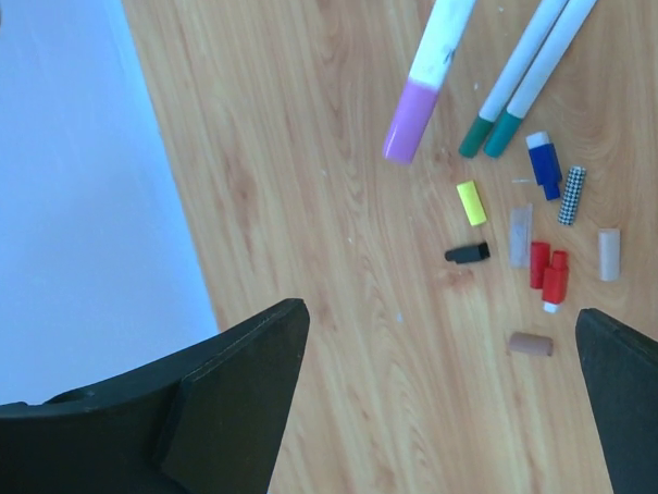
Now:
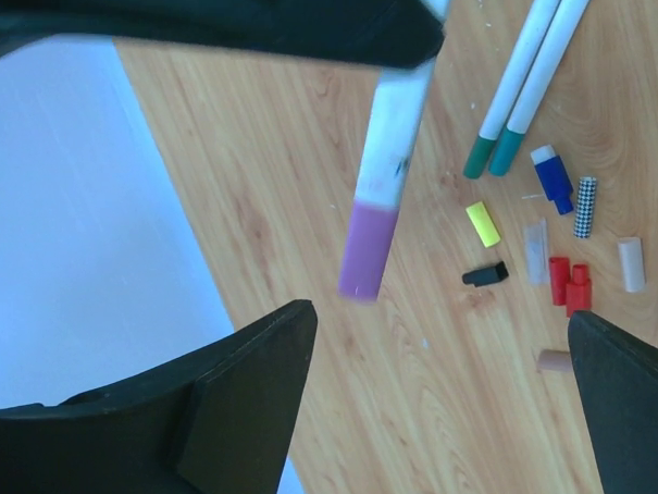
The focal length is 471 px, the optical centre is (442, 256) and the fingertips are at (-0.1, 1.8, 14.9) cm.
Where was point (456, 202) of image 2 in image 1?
[447, 180]
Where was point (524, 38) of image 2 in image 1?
[534, 25]
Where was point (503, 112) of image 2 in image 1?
[504, 95]
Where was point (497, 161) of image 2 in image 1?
[493, 142]
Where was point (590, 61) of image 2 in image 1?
[593, 55]
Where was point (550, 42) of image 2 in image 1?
[559, 32]
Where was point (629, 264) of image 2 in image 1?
[606, 255]
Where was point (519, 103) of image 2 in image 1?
[521, 88]
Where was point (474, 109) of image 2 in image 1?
[477, 89]
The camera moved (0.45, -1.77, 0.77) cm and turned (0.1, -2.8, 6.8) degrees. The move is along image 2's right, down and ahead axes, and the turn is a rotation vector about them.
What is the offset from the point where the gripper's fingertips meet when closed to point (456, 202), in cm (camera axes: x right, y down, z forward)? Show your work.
In image 1: (447, 180)
Lens distortion: small
With the camera's turn undone = (447, 180) rotated by (-0.1, 2.8, -6.8) degrees = (461, 179)
Shift in y = 179 - 202 = -23 px
Pixels from centre = 179 - 256 = -77 px
Depth = (focal length * move down - pixels from centre * move ahead) / shift = (471 * (-1.77) - (-77) * 0.77) / (-23) = (-833.67 - (-59.29)) / (-23) = -774.38 / (-23) = 33.7 cm
Right of the camera = (x - centre x) * depth / focal length = (456 - 442) * 33.7 / 471 = 1.0 cm
Down from the camera = (y - centre y) * depth / focal length = (202 - 256) * 33.7 / 471 = -3.9 cm
Offset = (right, down, depth) - fingertips = (1.0, -3.9, 33.7) - (-0.1, 1.8, 14.9) = (1.1, -5.7, 18.8) cm
Between the fingers? no
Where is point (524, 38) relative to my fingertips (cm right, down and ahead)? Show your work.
In image 1: (534, 25)
Lens distortion: small
With the camera's turn undone = (534, 25) rotated by (-0.1, 2.8, -6.8) degrees = (530, 13)
Shift in y = 13 - 38 = -25 px
Pixels from centre = 13 - 256 = -243 px
Depth = (focal length * move down - pixels from centre * move ahead) / shift = (471 * (-1.77) - (-243) * 0.77) / (-25) = (-833.67 - (-187.11)) / (-25) = -646.56 / (-25) = 25.9 cm
Right of the camera = (x - centre x) * depth / focal length = (524 - 442) * 25.9 / 471 = 4.5 cm
Down from the camera = (y - centre y) * depth / focal length = (38 - 256) * 25.9 / 471 = -12.0 cm
Offset = (right, down, depth) - fingertips = (4.5, -12.0, 25.9) - (-0.1, 1.8, 14.9) = (4.6, -13.8, 11.0) cm
Between the fingers? no
